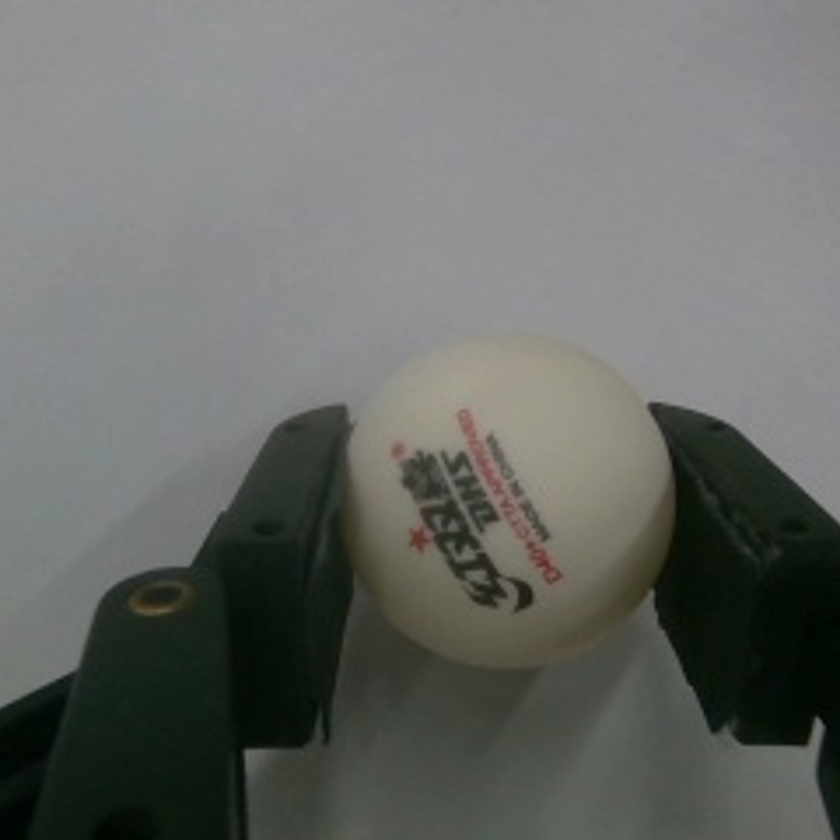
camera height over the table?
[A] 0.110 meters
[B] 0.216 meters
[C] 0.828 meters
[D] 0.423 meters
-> A
